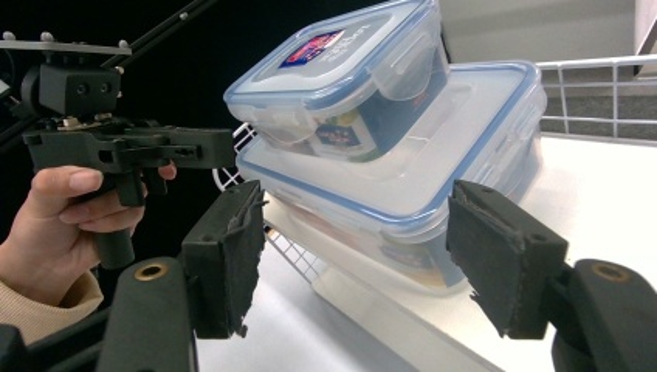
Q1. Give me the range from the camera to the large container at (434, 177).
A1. 0.156 meters, roughly.

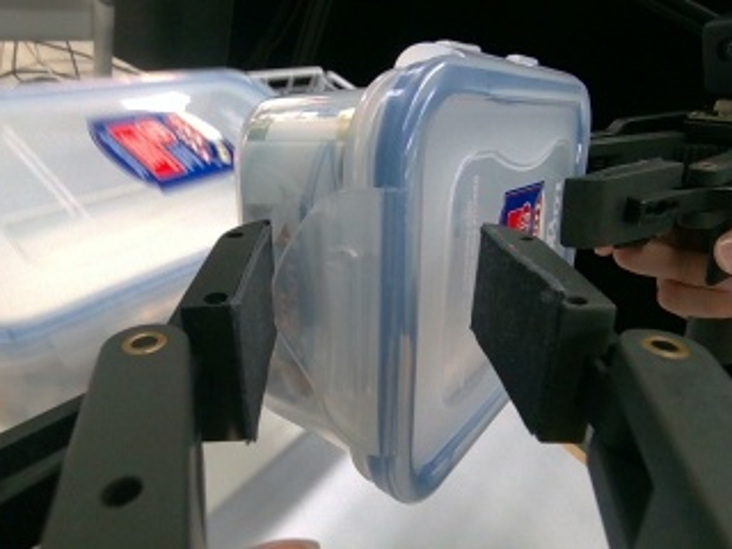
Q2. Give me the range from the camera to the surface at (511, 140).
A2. 0.148 meters, roughly.

